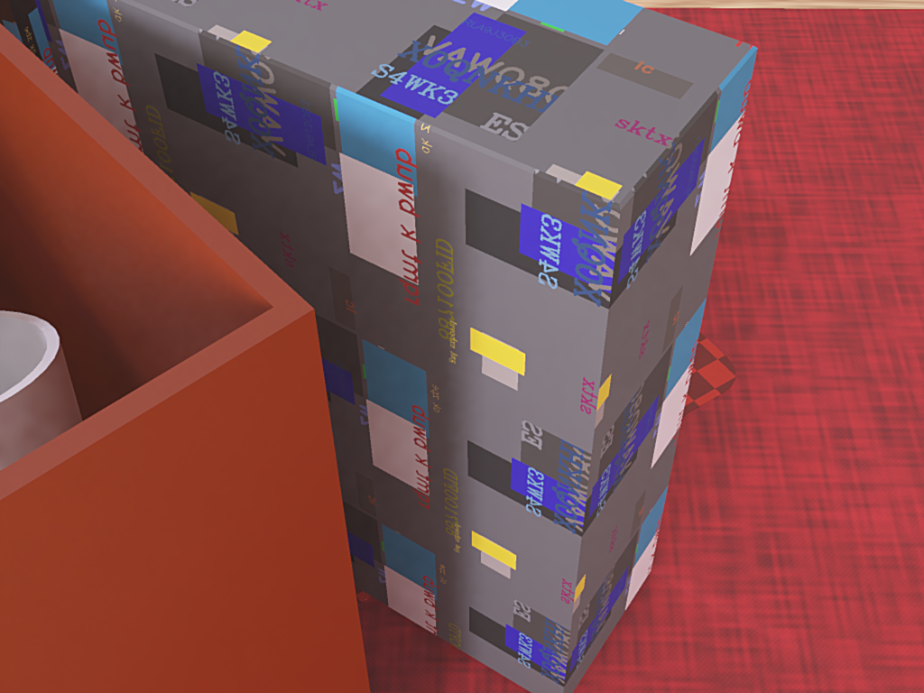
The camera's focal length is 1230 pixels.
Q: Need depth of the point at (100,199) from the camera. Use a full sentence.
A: As far as I can tell, the point at (100,199) is 0.267m from the camera.
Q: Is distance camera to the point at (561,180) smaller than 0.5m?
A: yes
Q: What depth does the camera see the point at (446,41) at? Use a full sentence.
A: As far as I can tell, the point at (446,41) is 0.269m from the camera.
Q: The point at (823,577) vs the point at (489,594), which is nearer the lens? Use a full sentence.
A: Between the point at (489,594) and the point at (823,577), the nearer to the camera turns out to be the point at (489,594).
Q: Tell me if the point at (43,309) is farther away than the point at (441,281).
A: yes
